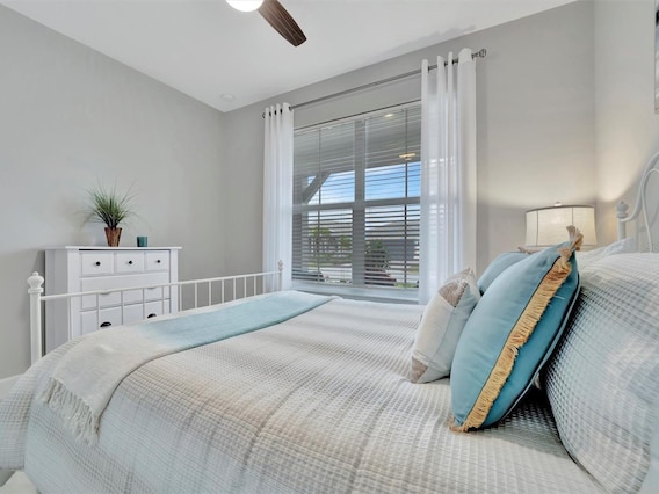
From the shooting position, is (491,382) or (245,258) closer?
(491,382)

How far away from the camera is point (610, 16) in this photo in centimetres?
180

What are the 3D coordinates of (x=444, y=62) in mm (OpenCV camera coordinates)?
(884, -1429, 2345)

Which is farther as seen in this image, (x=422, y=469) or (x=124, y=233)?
(x=124, y=233)

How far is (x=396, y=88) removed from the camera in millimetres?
2617

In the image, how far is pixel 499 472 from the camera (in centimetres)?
49

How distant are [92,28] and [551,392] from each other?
3.30m

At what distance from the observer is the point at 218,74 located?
9.02 ft

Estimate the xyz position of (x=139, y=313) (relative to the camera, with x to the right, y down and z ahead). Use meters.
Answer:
(-1.46, 0.51, 2.21)

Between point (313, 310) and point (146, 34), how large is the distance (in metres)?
2.43

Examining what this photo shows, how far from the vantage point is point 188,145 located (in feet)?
10.3

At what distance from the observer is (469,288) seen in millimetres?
907

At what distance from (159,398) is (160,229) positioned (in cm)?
252

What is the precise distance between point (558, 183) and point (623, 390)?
2132 mm

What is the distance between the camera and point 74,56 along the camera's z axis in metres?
2.26

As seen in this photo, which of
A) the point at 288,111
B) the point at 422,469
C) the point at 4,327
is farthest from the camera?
the point at 288,111

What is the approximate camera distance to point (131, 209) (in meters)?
2.63

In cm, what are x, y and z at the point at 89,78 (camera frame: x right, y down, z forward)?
(-197, -139, 235)

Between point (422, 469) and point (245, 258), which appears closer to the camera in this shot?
point (422, 469)

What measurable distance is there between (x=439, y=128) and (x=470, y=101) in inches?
10.5

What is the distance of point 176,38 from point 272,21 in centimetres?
116

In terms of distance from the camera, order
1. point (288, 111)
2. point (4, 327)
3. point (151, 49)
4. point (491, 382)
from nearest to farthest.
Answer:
point (491, 382), point (4, 327), point (151, 49), point (288, 111)

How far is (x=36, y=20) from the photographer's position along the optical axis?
6.74 feet
